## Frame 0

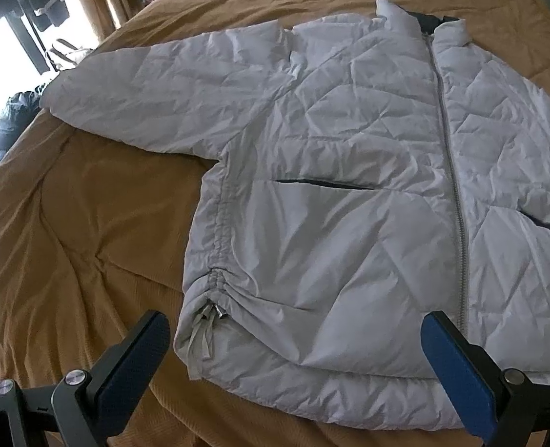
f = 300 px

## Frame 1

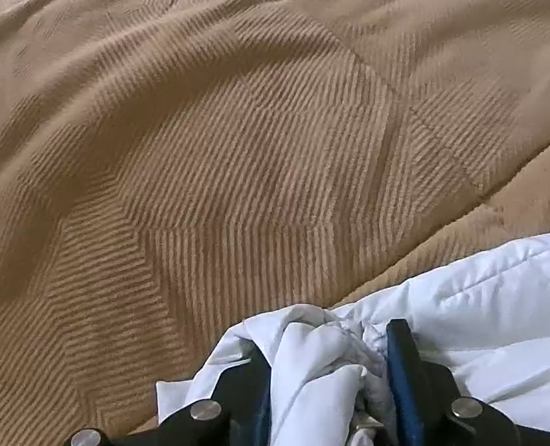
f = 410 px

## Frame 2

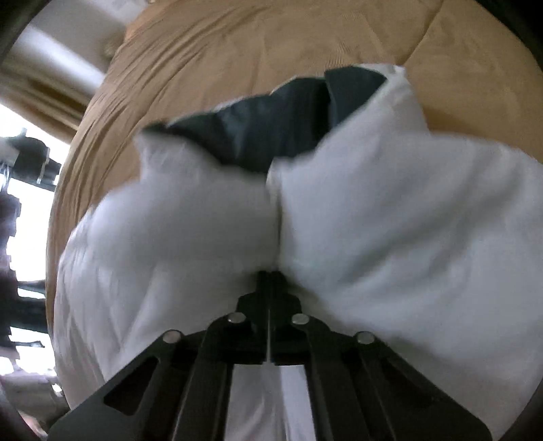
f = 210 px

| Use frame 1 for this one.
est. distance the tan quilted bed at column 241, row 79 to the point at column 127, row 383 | 12 cm. |
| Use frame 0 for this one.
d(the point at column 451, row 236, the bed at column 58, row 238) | 48 cm. |
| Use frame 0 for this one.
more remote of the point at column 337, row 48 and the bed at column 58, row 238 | The point at column 337, row 48. |
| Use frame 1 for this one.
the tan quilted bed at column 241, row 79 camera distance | 16 cm. |
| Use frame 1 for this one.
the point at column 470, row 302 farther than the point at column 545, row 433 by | 5 cm. |
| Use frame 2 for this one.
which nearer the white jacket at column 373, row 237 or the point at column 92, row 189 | The white jacket at column 373, row 237. |
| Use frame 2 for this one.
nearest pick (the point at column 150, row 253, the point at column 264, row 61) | The point at column 150, row 253. |
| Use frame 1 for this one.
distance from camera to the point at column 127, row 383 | 11 cm. |
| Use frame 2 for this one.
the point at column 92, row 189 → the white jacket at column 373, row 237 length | 44 cm. |
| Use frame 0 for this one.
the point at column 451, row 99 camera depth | 38 cm. |
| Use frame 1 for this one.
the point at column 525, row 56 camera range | 16 cm. |
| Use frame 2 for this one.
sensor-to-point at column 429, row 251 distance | 8 cm. |
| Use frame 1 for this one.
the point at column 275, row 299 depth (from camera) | 12 cm. |
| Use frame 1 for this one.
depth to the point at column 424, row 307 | 11 cm. |
